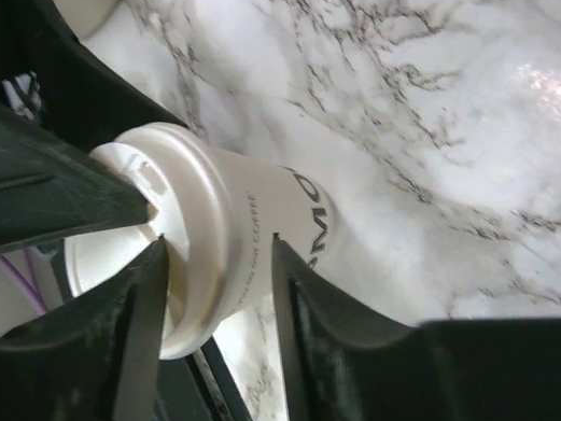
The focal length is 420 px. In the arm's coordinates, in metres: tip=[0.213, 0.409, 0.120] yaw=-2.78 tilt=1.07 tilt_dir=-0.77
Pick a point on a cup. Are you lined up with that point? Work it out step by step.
Cup: pixel (219, 202)
Where the gripper would land if lowered straight down: (220, 250)
Error right in the image ≈ 0.004 m
Error up in the image ≈ 0.018 m
Image right, in the arm's axes = (cos(yaw), sin(yaw)) = (cos(-2.78), sin(-2.78)) = (-0.935, -0.354)
Image up, in the arm's axes = (-sin(yaw), cos(yaw)) = (0.354, -0.935)
Move = error right * image right + error up * image up = 0.004 * (-0.935, -0.354) + 0.018 * (0.354, -0.935) = (0.003, -0.018) m
Target = tip + move = (0.213, 0.409) + (0.003, -0.018) = (0.216, 0.391) m
Distance to move = sqrt(0.003^2 + (-0.018)^2) = 0.018 m
Lined up (within 0.02 m)? 0.018 < 0.02, so yes
